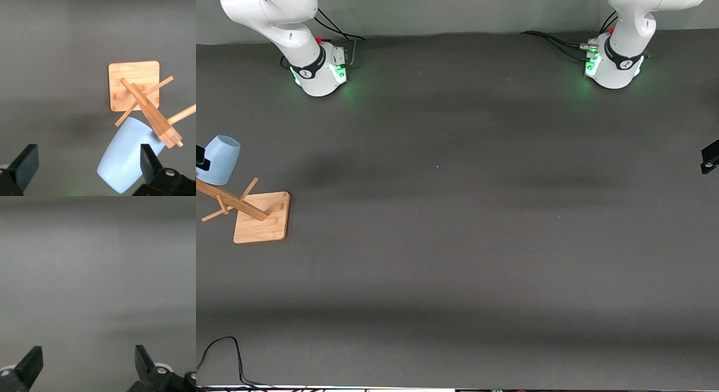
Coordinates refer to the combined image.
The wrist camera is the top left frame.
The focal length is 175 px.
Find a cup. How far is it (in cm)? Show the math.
Pixel: (128, 160)
Edges: (106, 182), (149, 127)
Apparent span = sqrt((149 - 106)**2 + (182 - 127)**2) = 70 px
Actual span ~ 10.9 cm
Depth = focal length * actual span / apparent span = 175 * 10.9 / 70 = 27.2 cm
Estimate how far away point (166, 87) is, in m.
0.580
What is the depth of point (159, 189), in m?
0.088
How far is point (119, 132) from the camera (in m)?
0.302
